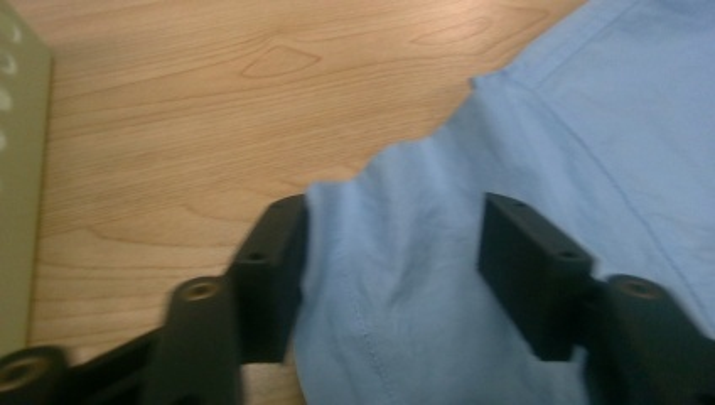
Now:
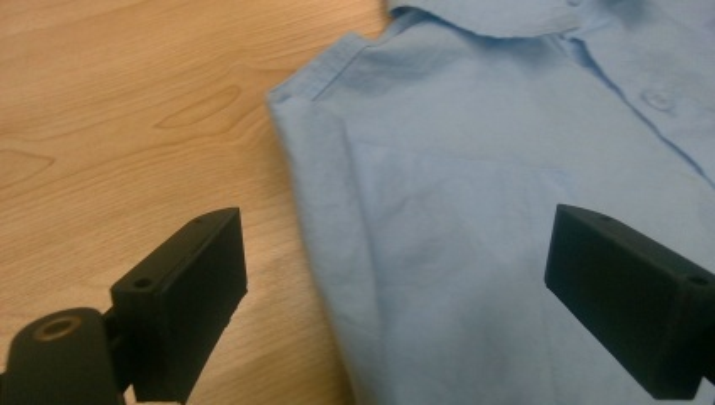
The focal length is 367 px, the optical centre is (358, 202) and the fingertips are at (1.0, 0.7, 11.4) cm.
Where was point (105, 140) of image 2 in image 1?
[365, 48]
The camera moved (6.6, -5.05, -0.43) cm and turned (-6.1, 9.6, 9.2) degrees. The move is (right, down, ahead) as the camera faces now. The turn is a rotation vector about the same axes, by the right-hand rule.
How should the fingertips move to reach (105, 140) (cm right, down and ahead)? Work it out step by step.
Match in image 1: (365, 48)
Lens distortion: small
Corrected for the turn = (365, 48) rotated by (6.1, -9.6, -9.2) degrees = (272, 3)
Shift in x = 272 − 105 = 167 px
Pixels from centre = 272 − 358 = -86 px
Depth = (focal length × move right − pixels from centre × move ahead) ÷ shift = (367 × 6.6 − (-86) × (-0.43)) ÷ 167 = (2422.2 − 36.98) ÷ 167 = 2385.22 ÷ 167 = 14.3 cm
Right of the camera = (x − centre x) × depth ÷ focal length = (105 − 358) × 14.3 ÷ 367 = -9.9 cm
Down from the camera = (y − centre y) × depth ÷ focal length = (140 − 202) × 14.3 ÷ 367 = -2.4 cm
Offset = (right, down, depth) − fingertips = (-9.9, -2.4, 14.3) − (1.0, 0.7, 11.4) = (-10.9, -3.1, 2.9) cm
Between the fingers? no
